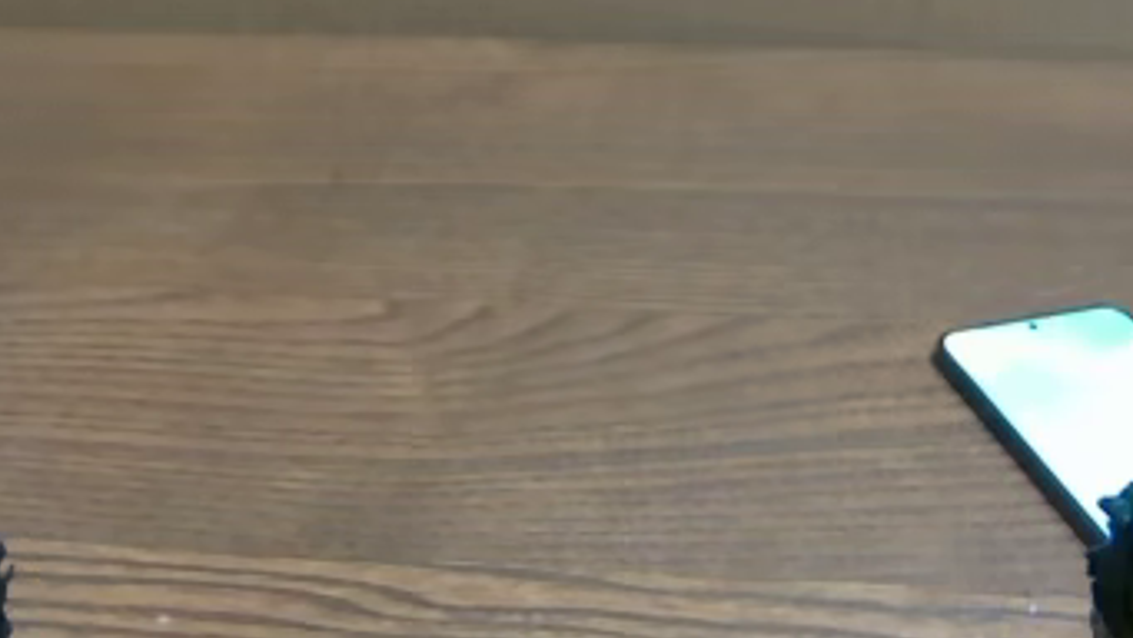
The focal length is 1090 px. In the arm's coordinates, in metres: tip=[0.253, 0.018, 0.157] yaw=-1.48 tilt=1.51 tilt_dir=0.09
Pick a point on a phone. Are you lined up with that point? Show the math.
Phone: pixel (1091, 400)
Spot straight below the gripper: below the image
Error right in the image ≈ 0.183 m
Error up in the image ≈ 0.197 m
Image right, in the arm's axes = (cos(yaw), sin(yaw)) = (cos(-1.48), sin(-1.48)) = (0.091, -0.996)
Image up, in the arm's axes = (-sin(yaw), cos(yaw)) = (0.996, 0.091)
Move = error right × image right + error up × image up = 0.183 × (0.091, -0.996) + 0.197 × (0.996, 0.091) = (0.213, -0.164) m
Target = tip + move = (0.253, 0.018) + (0.213, -0.164) = (0.466, -0.146) m
Distance to move = √(0.213² + (-0.164)²) = 0.269 m
Lined up (within 0.02 m)? 0.269 ≥ 0.02, so no
